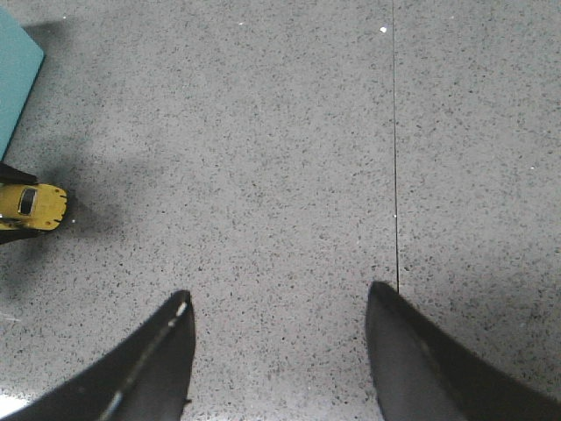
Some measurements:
Input: does the point at column 251, row 153 sit further than 20 cm away from the lens
Answer yes or no.
Output: yes
Input: What's the camera's distance to the point at column 132, row 111 (cm)? Just the number.
Output: 45.3
Input: Okay, the point at column 93, row 384 versus the point at column 52, row 346: which one's closer to the camera?
Output: point at column 93, row 384
Input: Seen from the camera, which is farther off, the point at column 173, row 273 or the point at column 64, row 386?
Output: point at column 173, row 273
Input: I need the actual distance from the point at column 173, row 273 to the point at column 93, row 384, not the on-screen one. Report lengths in cm. Just the number.
Output: 30.1
Input: In this picture, how far from the camera is the point at column 31, row 258 (cm)? Just the number.
Output: 41.4
